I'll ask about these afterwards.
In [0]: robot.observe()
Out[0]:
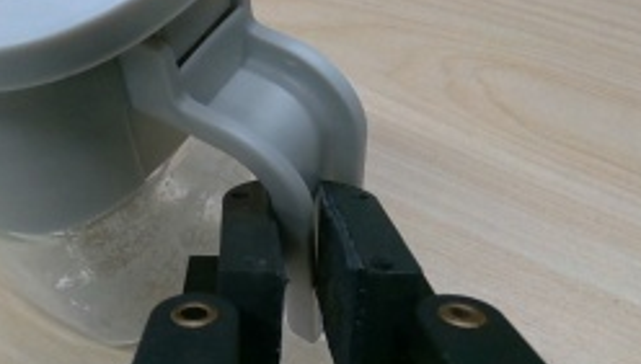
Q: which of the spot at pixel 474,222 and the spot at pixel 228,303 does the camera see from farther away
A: It would be the spot at pixel 474,222.
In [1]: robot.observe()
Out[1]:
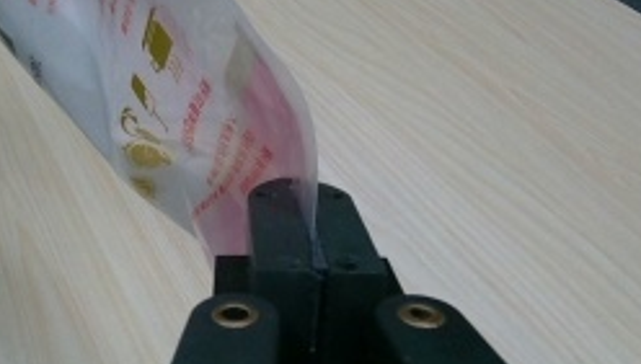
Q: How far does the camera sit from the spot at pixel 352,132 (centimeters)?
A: 40.9 centimetres, roughly.
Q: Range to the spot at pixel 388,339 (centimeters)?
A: Roughly 7.0 centimetres from the viewpoint.
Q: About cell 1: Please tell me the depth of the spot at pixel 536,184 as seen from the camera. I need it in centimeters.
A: 39.5 centimetres from the camera.
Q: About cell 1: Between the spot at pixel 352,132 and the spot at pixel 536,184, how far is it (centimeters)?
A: I get 12.6 centimetres.
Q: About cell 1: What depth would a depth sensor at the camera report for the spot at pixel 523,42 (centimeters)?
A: Close to 48.8 centimetres.
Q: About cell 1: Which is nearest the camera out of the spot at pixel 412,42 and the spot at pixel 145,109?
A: The spot at pixel 145,109, I think.
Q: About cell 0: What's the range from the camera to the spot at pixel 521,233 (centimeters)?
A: About 18.2 centimetres from the camera.
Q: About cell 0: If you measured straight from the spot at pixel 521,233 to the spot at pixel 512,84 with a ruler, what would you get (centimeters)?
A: Somewhere around 6.4 centimetres.
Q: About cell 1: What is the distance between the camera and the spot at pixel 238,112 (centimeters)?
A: It's about 11.5 centimetres away.
